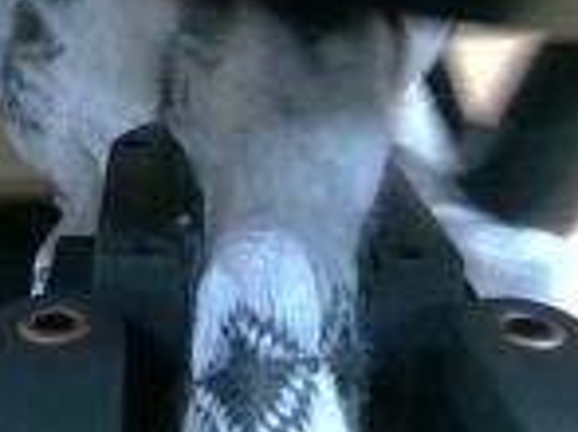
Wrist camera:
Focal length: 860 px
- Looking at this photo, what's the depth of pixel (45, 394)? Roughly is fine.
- ~6 cm
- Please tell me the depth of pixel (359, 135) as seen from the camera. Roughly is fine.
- ~8 cm
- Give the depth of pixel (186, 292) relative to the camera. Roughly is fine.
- ~8 cm
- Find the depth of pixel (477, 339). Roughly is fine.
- ~7 cm
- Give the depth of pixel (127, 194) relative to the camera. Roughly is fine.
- ~8 cm
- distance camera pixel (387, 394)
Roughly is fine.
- ~8 cm
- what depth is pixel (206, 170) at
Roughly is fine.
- ~8 cm
